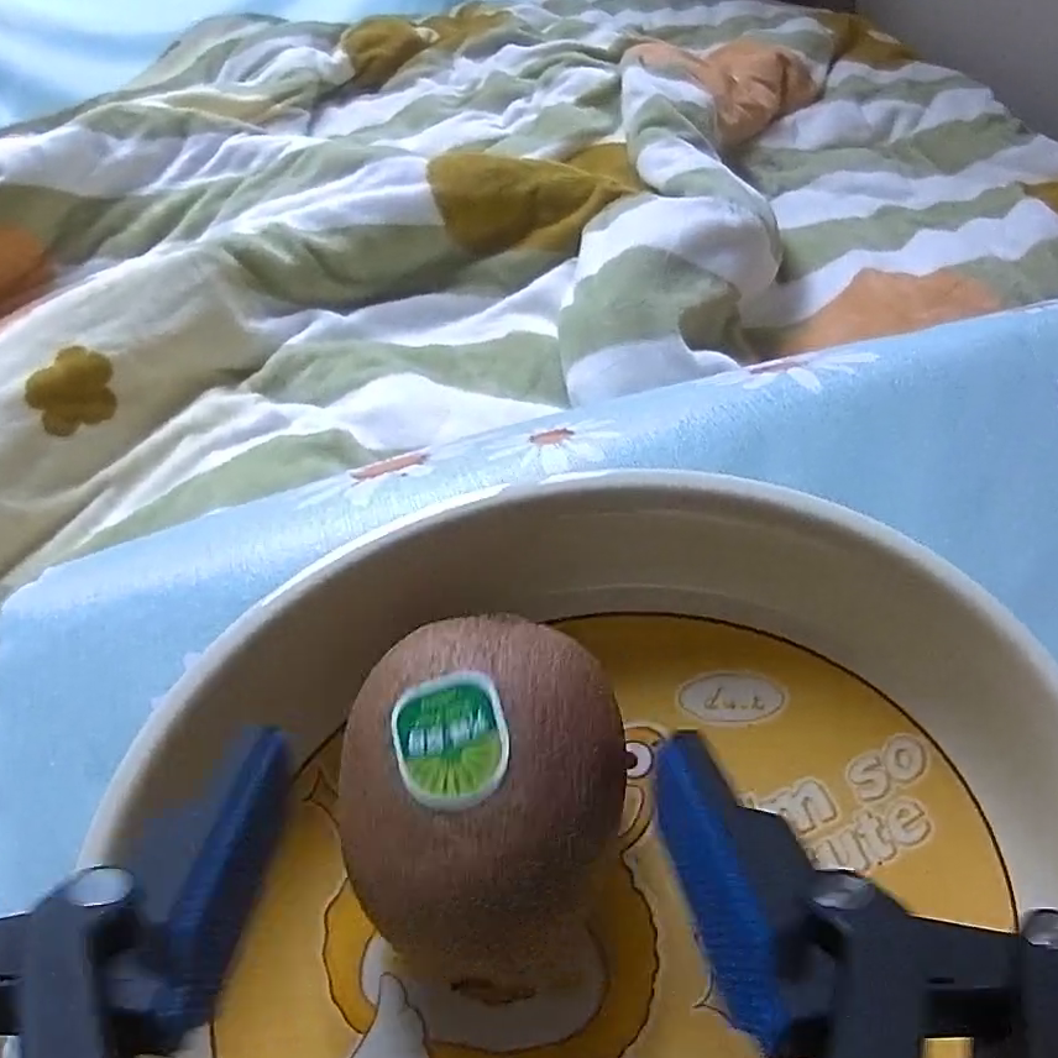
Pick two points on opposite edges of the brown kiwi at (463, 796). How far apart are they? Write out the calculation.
True span ≈ 3.9 cm
Edge pixels: (340, 775), (618, 823)
Span in the image = √((618 - 340)² + (823 - 775)²) = 282 px
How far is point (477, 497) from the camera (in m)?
0.15
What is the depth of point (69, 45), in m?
0.93
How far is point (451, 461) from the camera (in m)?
0.21
